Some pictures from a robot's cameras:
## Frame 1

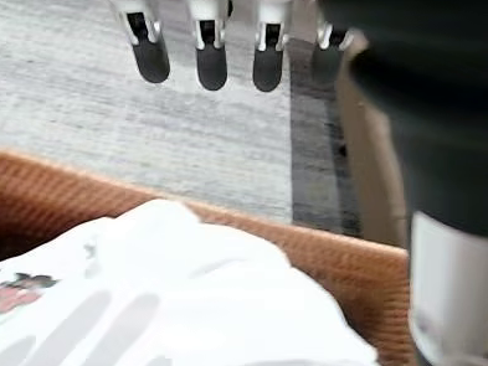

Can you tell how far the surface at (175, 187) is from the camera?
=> Approximately 0.651m.
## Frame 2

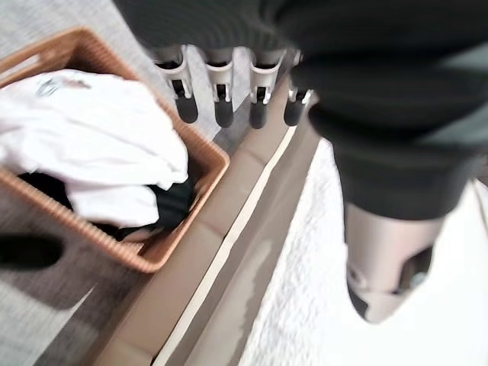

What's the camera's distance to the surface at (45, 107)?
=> Approximately 0.415m.
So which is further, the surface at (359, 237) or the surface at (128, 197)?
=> The surface at (128, 197).
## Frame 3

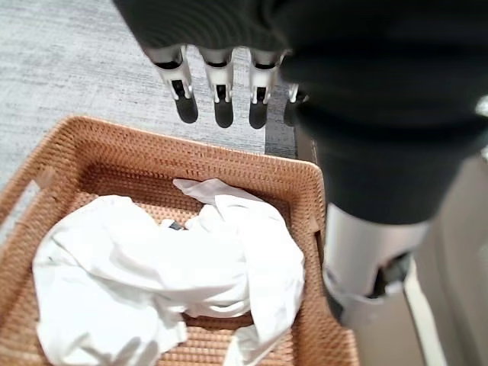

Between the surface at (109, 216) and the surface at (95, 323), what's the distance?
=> Approximately 0.138m.
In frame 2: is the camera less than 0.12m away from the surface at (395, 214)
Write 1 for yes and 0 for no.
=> 1
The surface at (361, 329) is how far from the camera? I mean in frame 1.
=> Approximately 0.363m.
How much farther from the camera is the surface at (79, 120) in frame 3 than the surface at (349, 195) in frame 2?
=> 0.262m.
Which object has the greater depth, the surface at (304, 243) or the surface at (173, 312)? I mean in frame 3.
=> The surface at (304, 243).
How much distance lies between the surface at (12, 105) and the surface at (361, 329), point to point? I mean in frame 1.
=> Approximately 0.669m.
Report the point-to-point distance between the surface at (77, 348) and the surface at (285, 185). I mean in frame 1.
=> Approximately 0.574m.
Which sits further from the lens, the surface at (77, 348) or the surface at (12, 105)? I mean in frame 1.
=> The surface at (12, 105).
